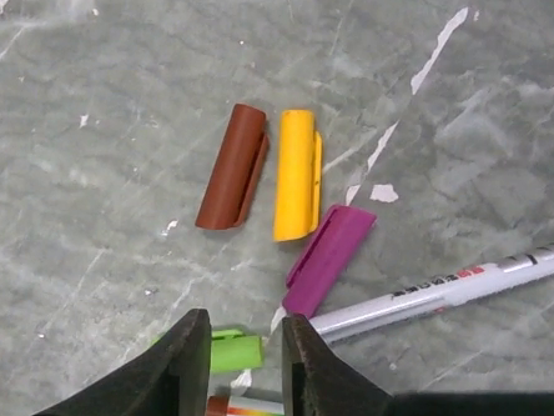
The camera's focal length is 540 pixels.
Using screen coordinates where y increases downward, is the dy needed to move a cursor from the brown cap at pixel (232, 166) to the green cap at pixel (235, 352) positive or negative?
positive

Viewed upside down, would the brown cap at pixel (232, 166) look higher in the photo than the green cap at pixel (235, 352)?
no

